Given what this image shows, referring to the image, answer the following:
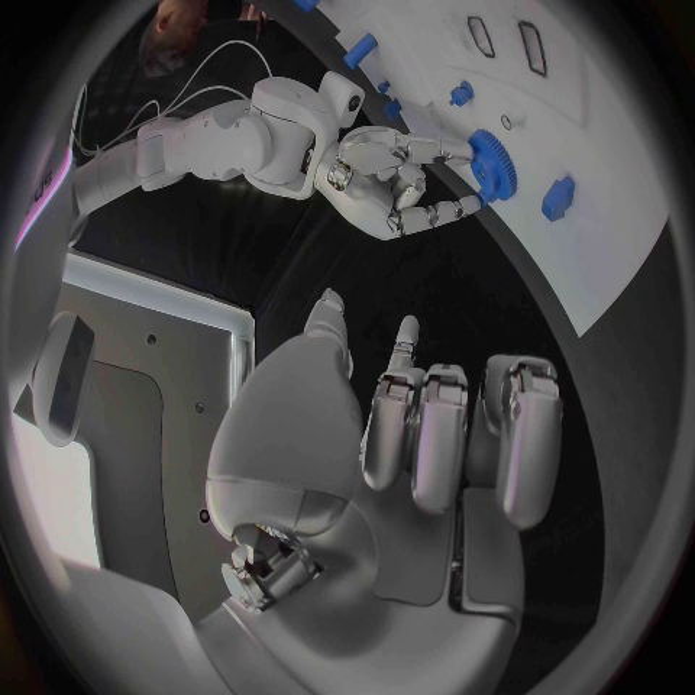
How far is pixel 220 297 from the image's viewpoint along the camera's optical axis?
1.605 m

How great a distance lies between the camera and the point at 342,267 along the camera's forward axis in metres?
0.771

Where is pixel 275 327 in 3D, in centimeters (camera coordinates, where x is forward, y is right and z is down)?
(130.2, -50.1, -10.0)

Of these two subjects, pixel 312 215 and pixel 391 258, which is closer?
pixel 391 258

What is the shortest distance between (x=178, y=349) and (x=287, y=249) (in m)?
1.119

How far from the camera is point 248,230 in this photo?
113.1cm

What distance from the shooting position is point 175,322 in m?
1.302

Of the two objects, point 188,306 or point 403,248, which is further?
point 188,306

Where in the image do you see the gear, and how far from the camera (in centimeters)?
(488, 162), 12.1 centimeters

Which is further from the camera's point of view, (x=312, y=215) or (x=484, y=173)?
(x=312, y=215)

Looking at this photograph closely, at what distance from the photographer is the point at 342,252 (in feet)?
2.551

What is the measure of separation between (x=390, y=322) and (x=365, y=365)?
0.151m

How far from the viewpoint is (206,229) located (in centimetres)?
103.7

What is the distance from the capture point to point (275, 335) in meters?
1.295

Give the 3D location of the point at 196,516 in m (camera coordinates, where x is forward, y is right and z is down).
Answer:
(0.898, -1.044, 0.940)

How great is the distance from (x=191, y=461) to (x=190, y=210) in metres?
1.361

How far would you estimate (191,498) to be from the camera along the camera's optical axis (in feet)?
3.059

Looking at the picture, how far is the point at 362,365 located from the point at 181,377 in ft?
4.827
